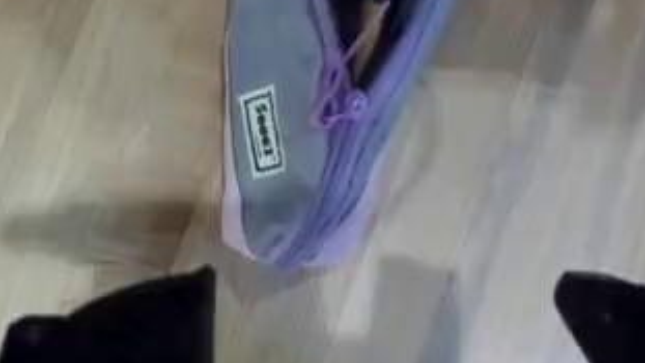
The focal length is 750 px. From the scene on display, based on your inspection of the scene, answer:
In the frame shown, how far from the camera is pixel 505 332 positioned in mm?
411

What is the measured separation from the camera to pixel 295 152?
334 millimetres

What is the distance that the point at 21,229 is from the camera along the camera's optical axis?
373mm

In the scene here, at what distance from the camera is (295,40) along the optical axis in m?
0.325

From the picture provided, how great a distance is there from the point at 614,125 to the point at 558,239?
69mm

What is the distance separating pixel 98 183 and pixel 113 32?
3.18 inches

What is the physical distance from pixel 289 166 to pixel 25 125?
148mm

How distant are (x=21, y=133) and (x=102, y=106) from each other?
0.044 m

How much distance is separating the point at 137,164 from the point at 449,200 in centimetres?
16.6

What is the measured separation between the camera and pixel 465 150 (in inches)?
16.50

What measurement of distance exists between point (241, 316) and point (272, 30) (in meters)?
0.147

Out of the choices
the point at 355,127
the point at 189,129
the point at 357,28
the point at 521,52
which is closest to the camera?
the point at 355,127

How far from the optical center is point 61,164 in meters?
0.381

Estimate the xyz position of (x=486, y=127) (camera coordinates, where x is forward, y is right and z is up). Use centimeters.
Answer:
(42.2, 8.6, 2.8)

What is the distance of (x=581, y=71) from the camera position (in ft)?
1.428

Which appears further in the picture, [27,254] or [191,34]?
[191,34]

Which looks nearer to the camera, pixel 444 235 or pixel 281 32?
pixel 281 32

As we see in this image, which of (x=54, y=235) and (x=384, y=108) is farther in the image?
(x=54, y=235)

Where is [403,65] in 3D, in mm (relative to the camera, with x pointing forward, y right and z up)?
(326, 33, 48)

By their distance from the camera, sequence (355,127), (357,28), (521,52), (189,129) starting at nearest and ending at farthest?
(355,127) < (357,28) < (189,129) < (521,52)

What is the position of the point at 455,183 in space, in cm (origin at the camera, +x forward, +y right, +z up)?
(41.6, 6.9, -0.2)

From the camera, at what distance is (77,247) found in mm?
377

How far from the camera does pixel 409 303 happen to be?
404mm
